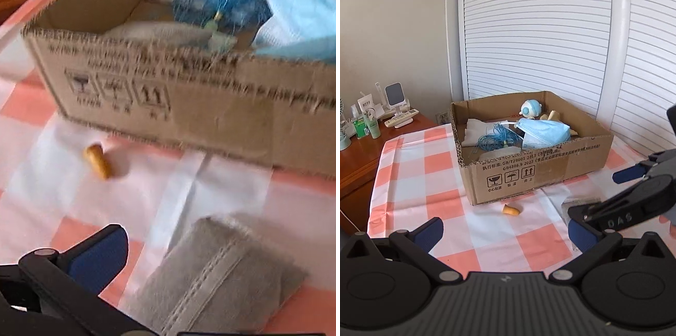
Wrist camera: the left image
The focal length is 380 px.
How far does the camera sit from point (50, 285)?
about 83 millimeters
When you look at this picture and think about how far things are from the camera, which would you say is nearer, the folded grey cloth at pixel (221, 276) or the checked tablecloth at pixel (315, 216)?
the folded grey cloth
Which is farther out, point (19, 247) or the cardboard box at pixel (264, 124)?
point (19, 247)
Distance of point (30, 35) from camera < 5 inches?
no
